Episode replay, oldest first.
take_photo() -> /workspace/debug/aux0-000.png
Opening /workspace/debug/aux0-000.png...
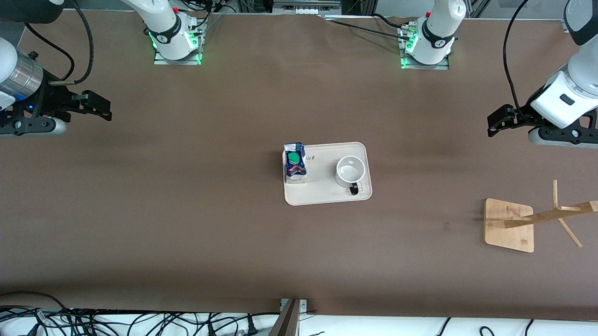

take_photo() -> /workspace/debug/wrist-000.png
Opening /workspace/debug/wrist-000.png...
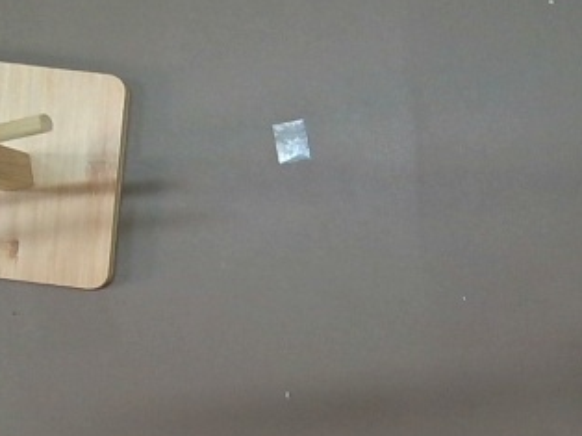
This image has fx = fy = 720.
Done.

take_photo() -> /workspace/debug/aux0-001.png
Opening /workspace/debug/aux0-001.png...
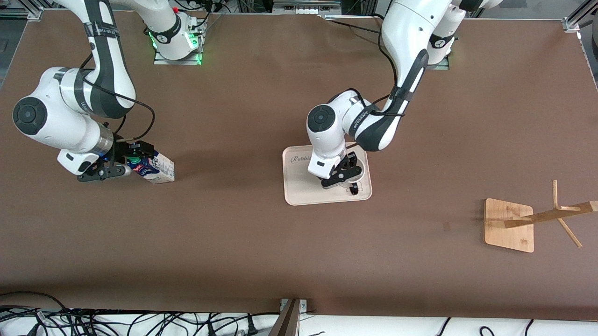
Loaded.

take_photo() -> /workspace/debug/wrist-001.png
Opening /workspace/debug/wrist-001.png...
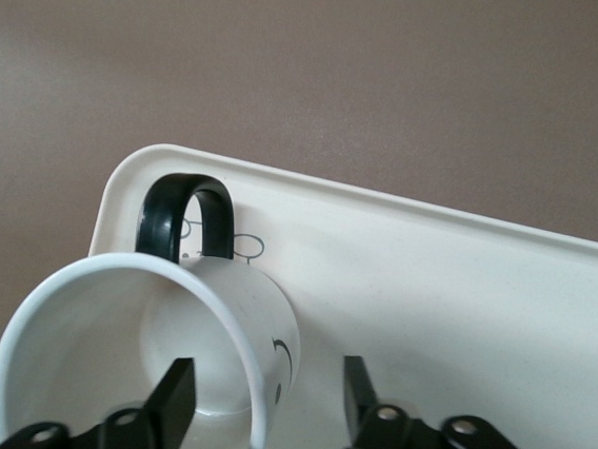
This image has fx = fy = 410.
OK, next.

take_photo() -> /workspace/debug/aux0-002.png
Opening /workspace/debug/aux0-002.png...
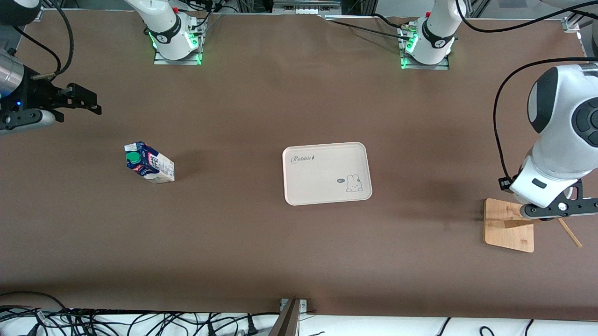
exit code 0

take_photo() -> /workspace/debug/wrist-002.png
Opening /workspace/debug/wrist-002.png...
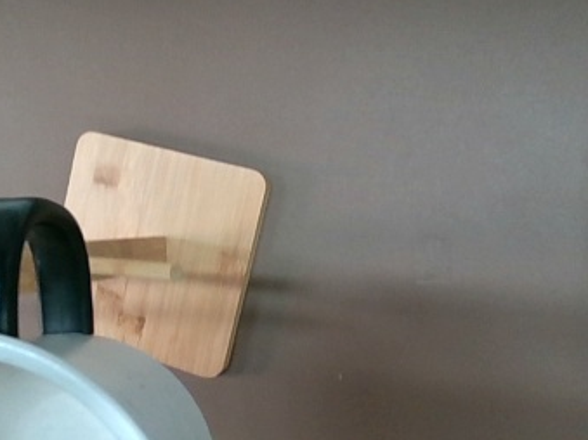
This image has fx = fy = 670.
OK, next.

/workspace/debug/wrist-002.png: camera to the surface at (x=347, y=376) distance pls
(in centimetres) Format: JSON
{"answer_cm": 48}
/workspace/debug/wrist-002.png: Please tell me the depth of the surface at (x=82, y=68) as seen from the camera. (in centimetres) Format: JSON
{"answer_cm": 53}
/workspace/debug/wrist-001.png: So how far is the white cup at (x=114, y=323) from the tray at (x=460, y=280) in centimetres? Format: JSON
{"answer_cm": 16}
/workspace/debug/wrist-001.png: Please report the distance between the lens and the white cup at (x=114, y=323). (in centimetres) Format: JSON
{"answer_cm": 18}
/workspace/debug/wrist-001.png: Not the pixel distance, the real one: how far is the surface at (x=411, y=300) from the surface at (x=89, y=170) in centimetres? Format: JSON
{"answer_cm": 18}
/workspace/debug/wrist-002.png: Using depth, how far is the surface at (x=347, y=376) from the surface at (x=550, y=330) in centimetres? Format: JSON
{"answer_cm": 14}
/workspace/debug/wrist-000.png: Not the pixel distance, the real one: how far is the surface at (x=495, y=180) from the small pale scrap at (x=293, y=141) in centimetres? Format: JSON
{"answer_cm": 15}
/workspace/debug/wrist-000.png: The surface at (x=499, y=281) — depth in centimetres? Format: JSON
{"answer_cm": 53}
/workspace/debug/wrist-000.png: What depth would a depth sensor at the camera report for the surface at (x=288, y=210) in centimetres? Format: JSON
{"answer_cm": 54}
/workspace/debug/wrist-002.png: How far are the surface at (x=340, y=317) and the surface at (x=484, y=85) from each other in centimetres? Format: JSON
{"answer_cm": 18}
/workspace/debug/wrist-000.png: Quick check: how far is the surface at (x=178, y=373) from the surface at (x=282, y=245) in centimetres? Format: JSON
{"answer_cm": 13}
